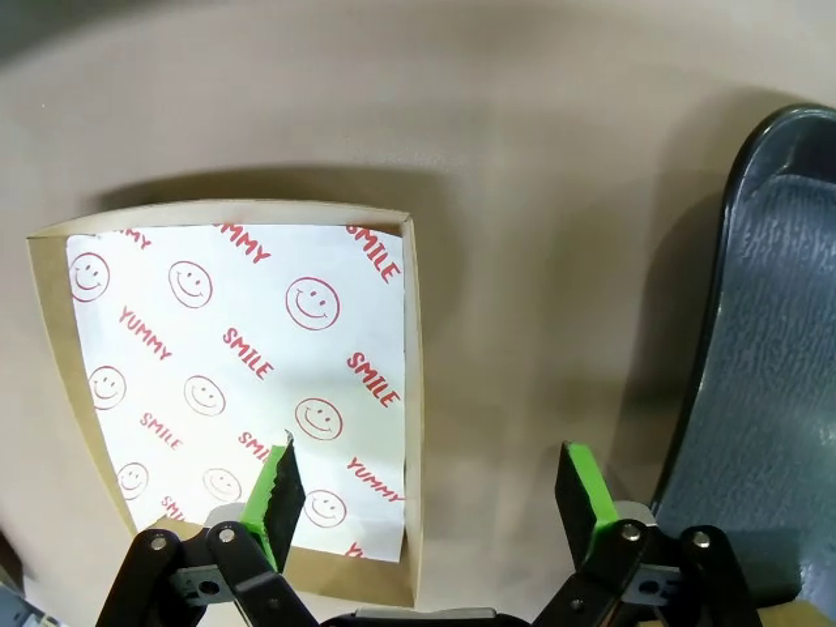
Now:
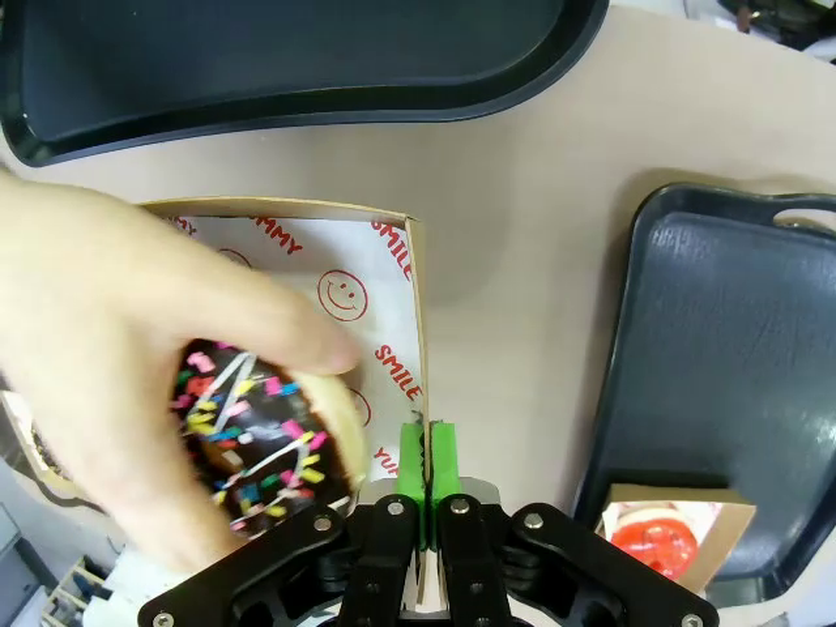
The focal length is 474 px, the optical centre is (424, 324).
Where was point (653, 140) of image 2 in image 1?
[737, 28]
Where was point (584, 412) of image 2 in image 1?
hidden
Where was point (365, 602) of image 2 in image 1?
on the gripper
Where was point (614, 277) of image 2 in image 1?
[671, 308]
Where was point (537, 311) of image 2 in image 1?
[517, 381]
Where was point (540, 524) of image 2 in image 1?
on the gripper
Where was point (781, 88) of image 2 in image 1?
out of view
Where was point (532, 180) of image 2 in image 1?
[493, 106]
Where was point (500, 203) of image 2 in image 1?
[427, 158]
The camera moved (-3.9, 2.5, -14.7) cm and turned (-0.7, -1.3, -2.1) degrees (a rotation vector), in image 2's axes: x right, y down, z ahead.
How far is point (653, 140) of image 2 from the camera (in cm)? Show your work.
In image 1: (737, 28)
Lens distortion: too large to triangulate
Depth by eye ≈ 23.7 cm
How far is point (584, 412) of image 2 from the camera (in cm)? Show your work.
In image 1: hidden, so can't triangulate
Depth by eye ≈ 31.5 cm
